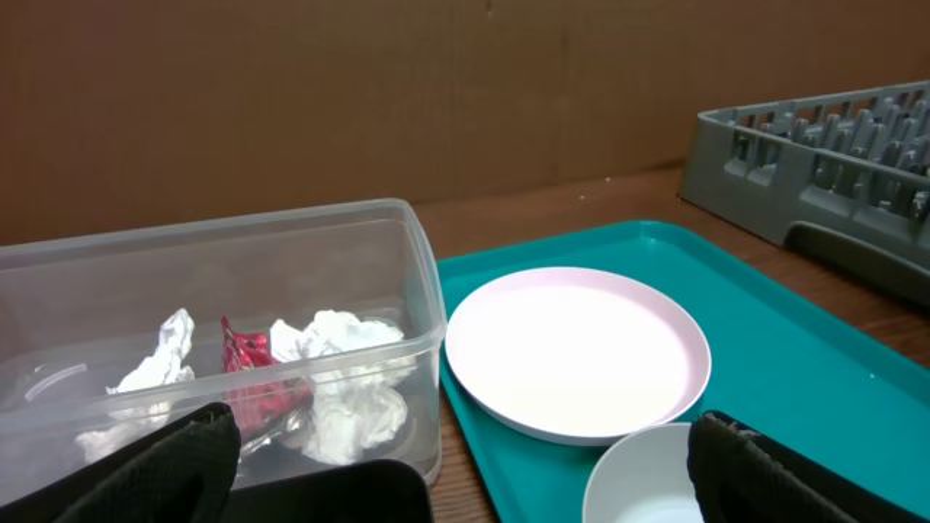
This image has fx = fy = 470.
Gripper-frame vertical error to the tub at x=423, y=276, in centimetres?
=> down: 5.3 centimetres
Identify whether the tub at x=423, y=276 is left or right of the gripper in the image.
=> left
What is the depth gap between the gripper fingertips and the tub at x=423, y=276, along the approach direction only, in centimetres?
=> 16.7 centimetres
